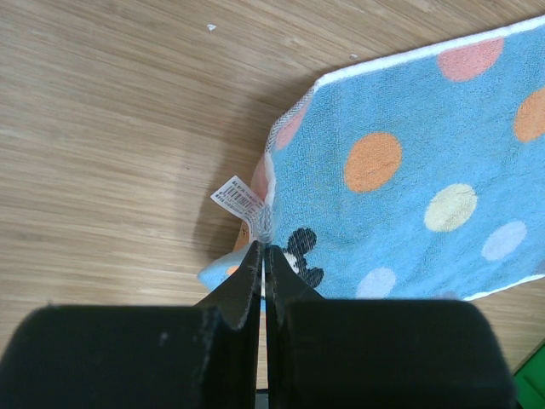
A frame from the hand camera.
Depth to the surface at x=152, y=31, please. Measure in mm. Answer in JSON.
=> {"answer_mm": 163}
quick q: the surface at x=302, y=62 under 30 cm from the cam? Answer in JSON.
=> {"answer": true}
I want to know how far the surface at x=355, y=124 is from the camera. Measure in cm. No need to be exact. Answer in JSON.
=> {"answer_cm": 21}
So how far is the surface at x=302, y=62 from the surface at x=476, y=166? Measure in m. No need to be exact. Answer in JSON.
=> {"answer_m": 0.16}
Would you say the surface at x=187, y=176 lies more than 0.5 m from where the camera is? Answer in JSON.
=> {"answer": false}
